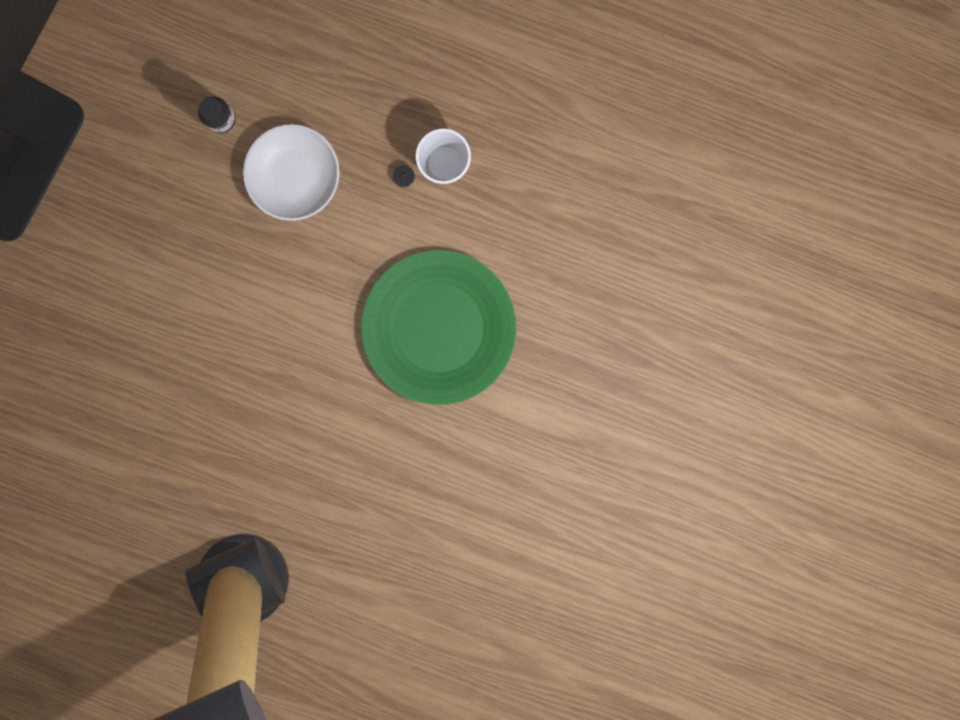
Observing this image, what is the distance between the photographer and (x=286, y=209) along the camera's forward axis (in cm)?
281.3

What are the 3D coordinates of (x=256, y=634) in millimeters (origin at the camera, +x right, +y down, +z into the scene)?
(-273, 335, 2481)

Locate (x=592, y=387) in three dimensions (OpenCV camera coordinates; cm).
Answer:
(15.6, 3.8, 282.4)

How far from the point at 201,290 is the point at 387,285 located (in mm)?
260

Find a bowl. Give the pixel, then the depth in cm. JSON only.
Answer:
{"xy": [291, 172], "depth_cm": 282.2}

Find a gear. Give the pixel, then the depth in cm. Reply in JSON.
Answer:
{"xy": [403, 171], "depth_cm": 280.7}

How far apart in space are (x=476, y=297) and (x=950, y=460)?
696 millimetres

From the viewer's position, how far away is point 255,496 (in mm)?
2824

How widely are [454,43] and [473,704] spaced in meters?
0.919

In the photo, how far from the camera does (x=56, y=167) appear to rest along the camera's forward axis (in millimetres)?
2817

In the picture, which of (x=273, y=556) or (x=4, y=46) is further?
(x=273, y=556)

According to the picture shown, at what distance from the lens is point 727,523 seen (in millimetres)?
2823

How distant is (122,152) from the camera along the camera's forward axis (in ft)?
9.273

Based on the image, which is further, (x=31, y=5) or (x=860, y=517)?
(x=860, y=517)

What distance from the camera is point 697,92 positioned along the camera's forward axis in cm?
282.5

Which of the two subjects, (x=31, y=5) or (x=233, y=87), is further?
(x=233, y=87)

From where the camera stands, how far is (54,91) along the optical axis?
9.242 ft

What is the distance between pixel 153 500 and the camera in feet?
9.267

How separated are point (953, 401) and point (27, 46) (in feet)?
4.423
